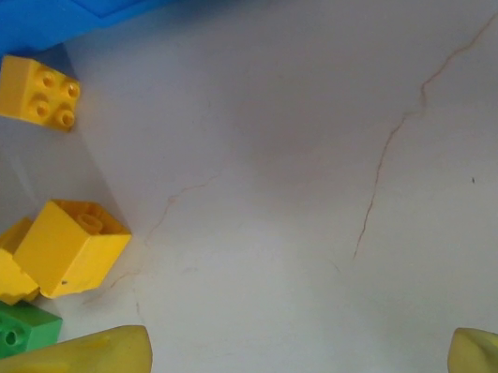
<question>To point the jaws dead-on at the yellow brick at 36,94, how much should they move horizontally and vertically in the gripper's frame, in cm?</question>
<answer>left: 14.0 centimeters and up: 4.2 centimeters</answer>
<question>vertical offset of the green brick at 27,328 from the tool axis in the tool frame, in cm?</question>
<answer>down: 7.2 centimeters</answer>
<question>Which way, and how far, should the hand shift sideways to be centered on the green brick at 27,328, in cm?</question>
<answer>left: 14.7 centimeters</answer>
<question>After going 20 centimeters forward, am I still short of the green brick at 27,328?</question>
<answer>no</answer>
